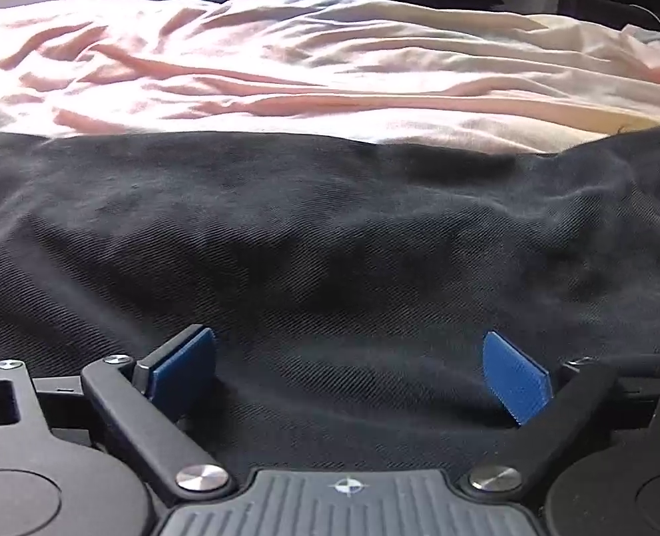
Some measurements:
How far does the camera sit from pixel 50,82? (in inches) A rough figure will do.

Estimated at 14in.

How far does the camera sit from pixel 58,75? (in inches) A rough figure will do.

Estimated at 14in.

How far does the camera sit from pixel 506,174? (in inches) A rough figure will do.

Estimated at 10in.

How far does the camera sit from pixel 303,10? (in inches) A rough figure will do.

Estimated at 20in.

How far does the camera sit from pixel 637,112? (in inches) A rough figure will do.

Estimated at 17in.

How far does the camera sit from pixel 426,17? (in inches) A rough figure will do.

Estimated at 21in.

